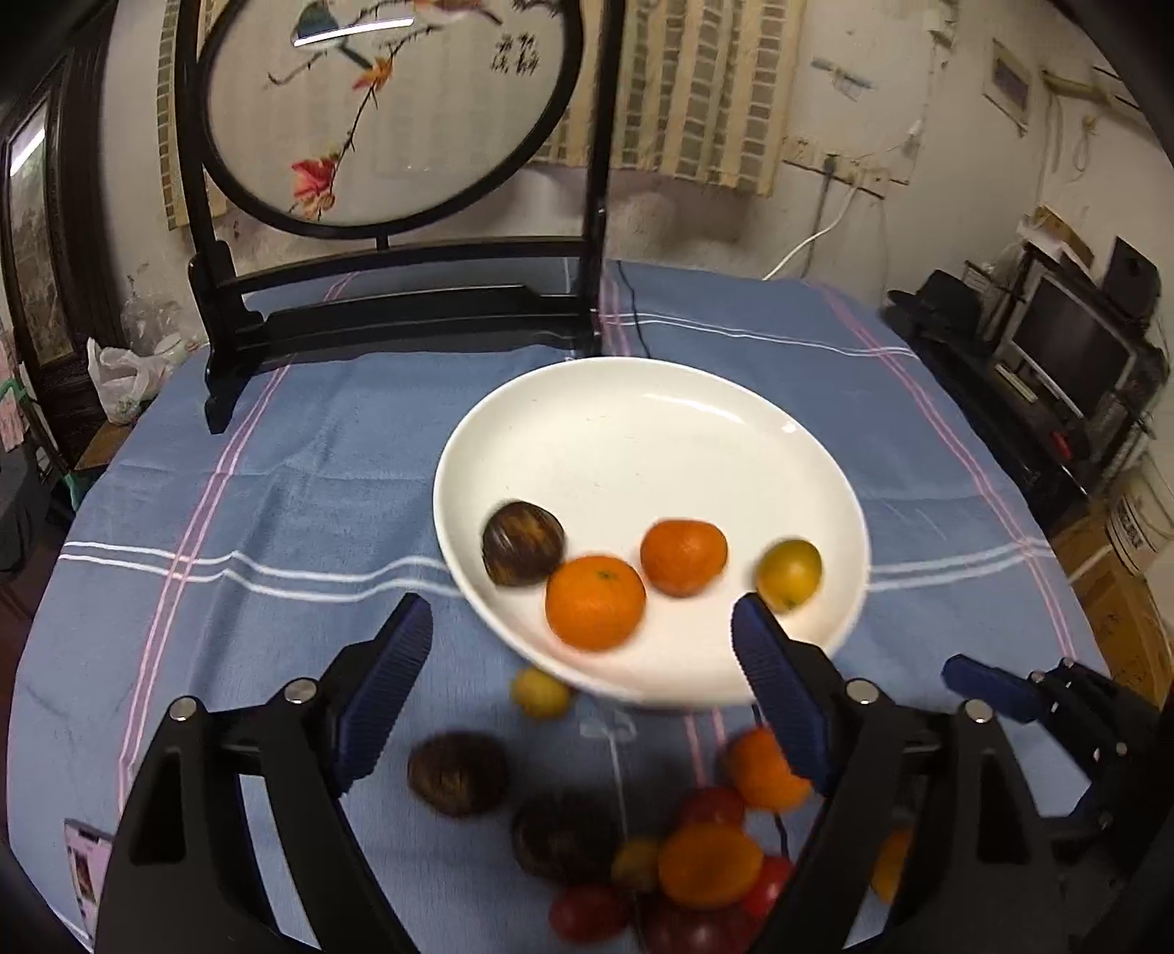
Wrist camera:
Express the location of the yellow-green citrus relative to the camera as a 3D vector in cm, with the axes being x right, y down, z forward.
(10.5, 4.6, 20.6)
